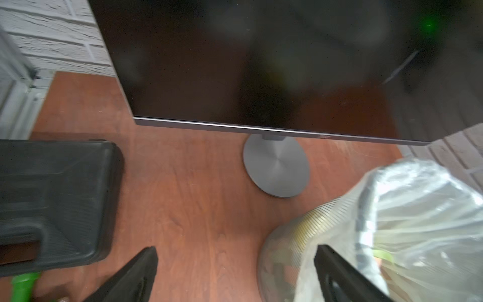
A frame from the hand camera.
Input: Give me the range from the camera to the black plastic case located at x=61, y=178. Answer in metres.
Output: 0.259 metres
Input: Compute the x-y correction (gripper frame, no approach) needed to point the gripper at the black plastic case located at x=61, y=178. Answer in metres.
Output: left: 0.272 metres, then down: 0.062 metres
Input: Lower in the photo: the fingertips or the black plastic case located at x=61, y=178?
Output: the fingertips
